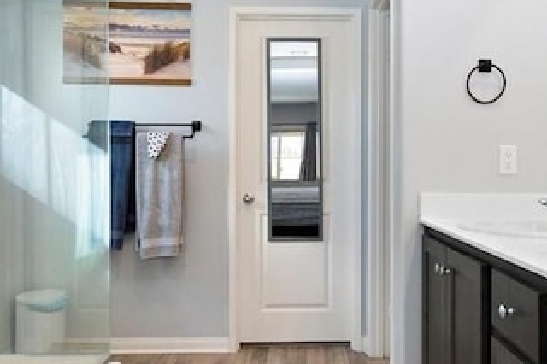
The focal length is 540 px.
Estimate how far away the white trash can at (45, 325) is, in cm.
194.8
